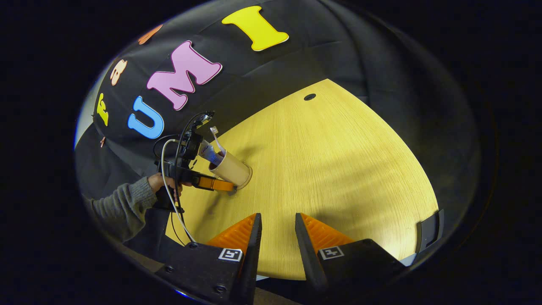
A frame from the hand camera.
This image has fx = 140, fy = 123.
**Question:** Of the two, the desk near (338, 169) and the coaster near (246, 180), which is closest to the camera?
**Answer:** the desk

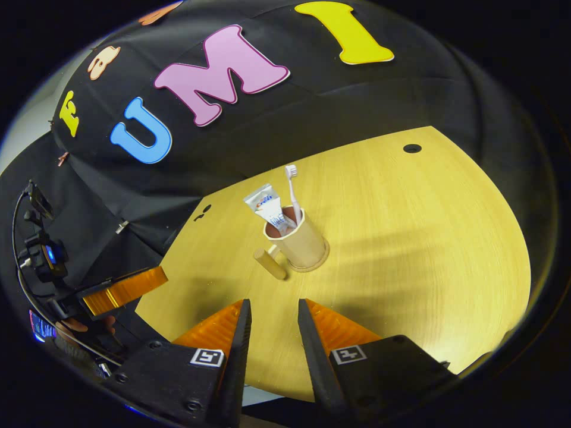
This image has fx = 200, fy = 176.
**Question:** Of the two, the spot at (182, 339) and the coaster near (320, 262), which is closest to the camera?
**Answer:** the spot at (182, 339)

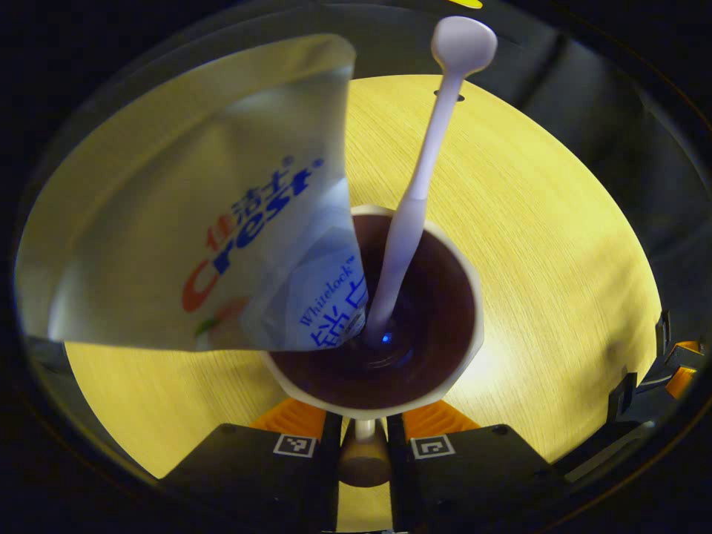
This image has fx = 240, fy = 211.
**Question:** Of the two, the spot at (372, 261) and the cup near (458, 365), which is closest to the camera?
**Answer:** the cup near (458, 365)

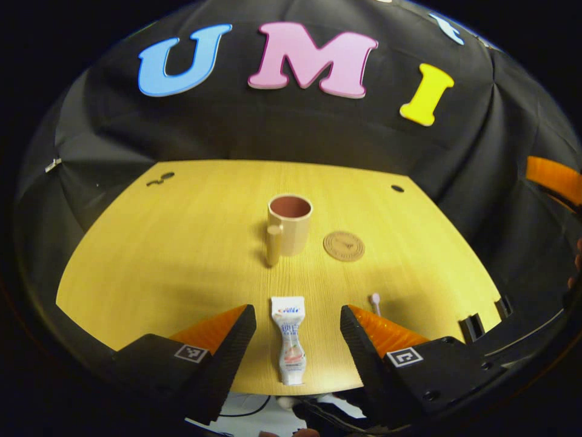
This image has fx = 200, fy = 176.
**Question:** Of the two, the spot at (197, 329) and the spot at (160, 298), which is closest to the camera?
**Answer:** the spot at (197, 329)

